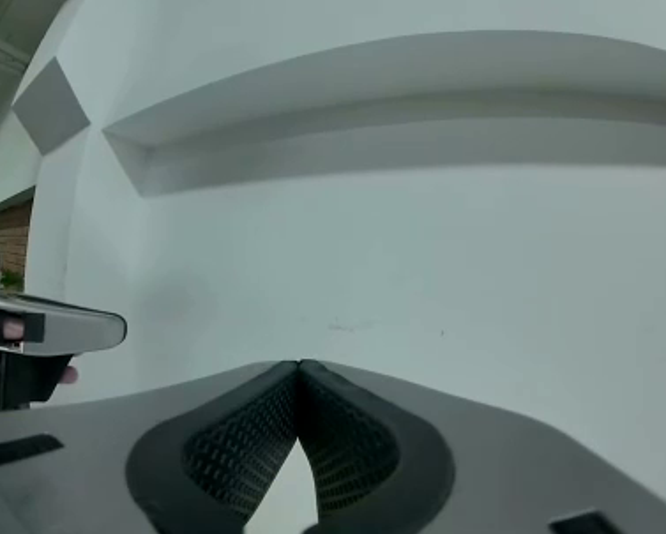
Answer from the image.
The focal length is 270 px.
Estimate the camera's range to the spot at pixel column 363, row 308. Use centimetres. Roughly 47.7 cm.
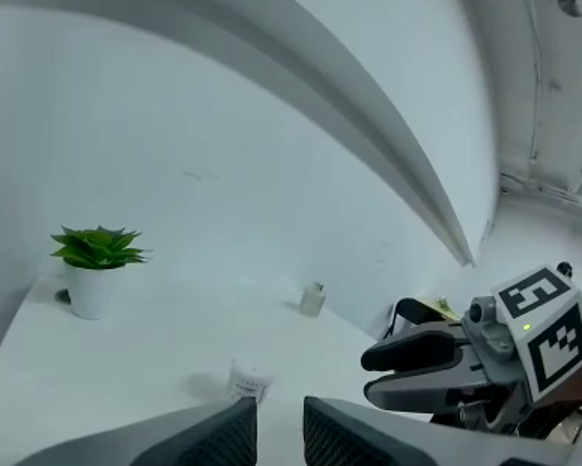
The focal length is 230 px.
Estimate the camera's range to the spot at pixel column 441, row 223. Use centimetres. Roughly 184.8 cm.
